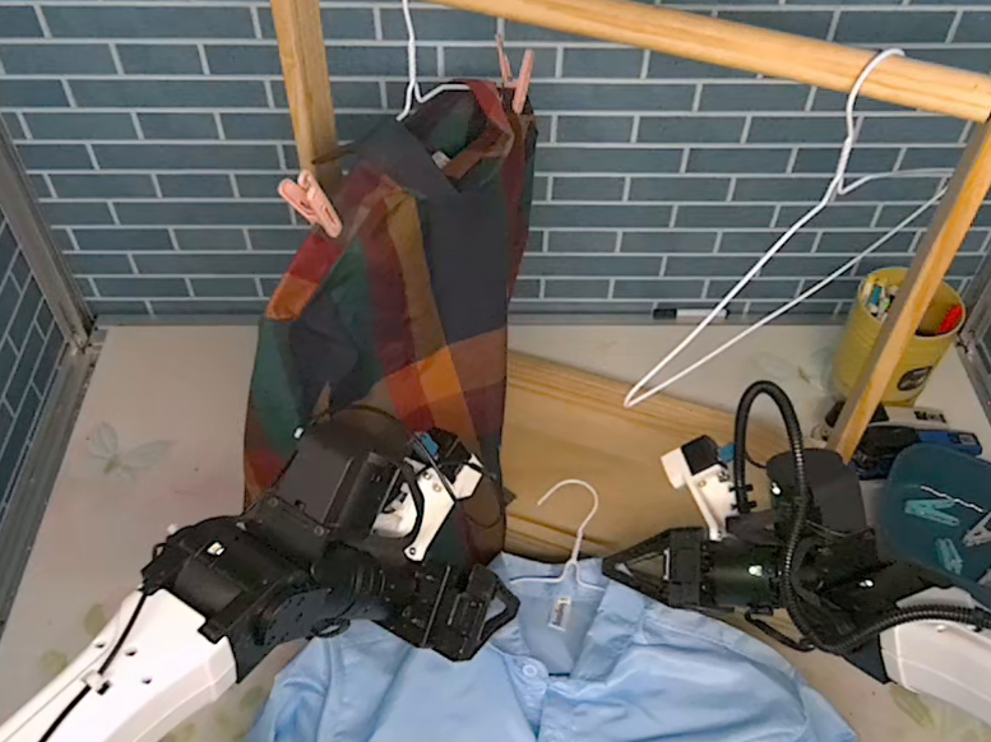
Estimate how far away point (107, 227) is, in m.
1.156
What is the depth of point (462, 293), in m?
0.838
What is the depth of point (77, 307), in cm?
123.1
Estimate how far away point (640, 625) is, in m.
0.804
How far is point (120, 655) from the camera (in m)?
0.484
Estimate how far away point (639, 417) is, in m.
1.103
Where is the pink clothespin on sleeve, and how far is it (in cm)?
(306, 200), 66.4 cm
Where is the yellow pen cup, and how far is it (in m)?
(881, 298), 1.083 m
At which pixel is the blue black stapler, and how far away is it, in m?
(873, 459), 1.067 m
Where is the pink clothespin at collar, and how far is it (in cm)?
(521, 82), 88.0 cm
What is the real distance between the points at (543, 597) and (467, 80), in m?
0.463
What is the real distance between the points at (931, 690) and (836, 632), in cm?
7.0
